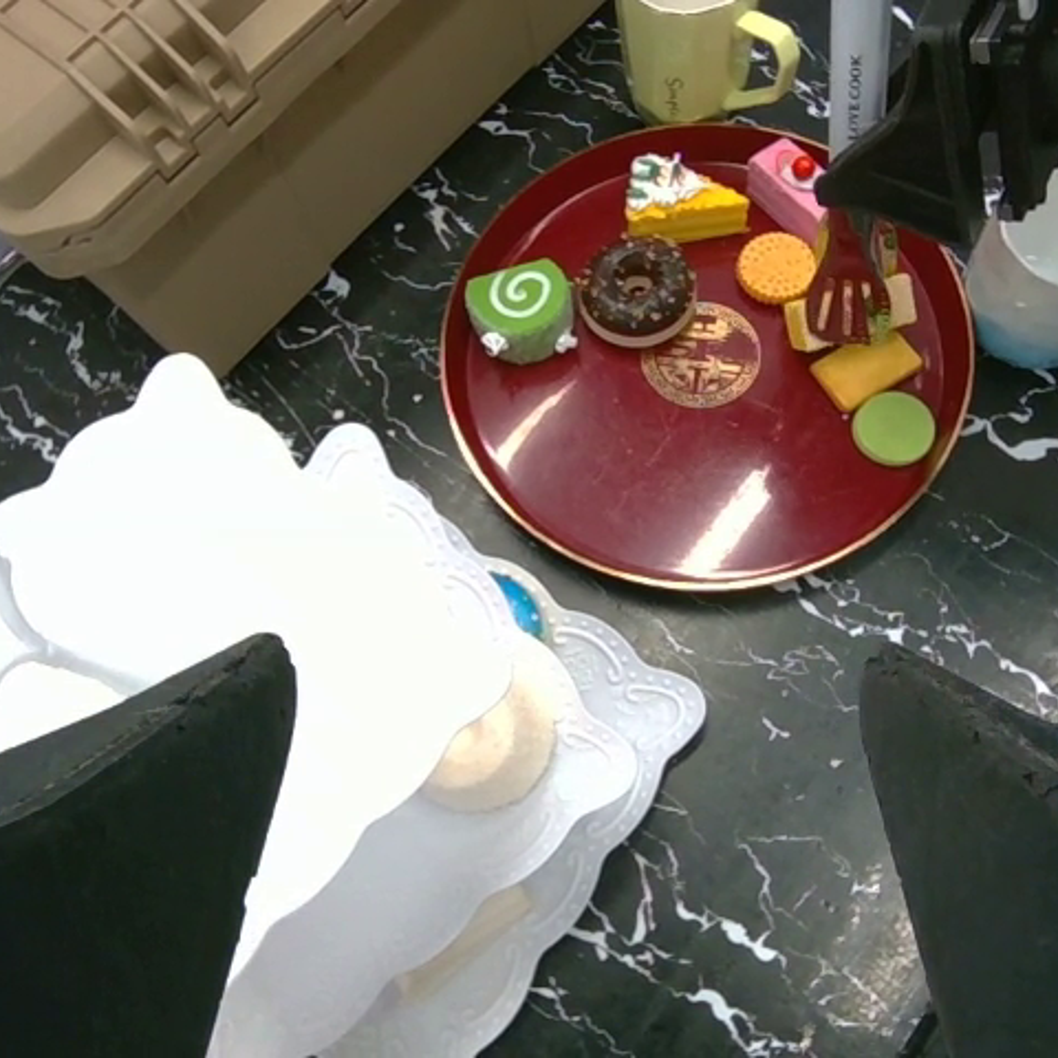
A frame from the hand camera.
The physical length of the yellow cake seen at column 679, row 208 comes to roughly 7.4 cm.
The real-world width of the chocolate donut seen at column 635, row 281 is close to 6.7 cm.
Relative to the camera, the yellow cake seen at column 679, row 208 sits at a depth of 56.1 cm.
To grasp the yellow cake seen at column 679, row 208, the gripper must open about 4.0 cm.
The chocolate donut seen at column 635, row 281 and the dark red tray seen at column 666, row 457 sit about 10.8 cm from each other.
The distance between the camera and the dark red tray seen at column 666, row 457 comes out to 54.5 cm.
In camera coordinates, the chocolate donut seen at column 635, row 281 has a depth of 56.2 cm.
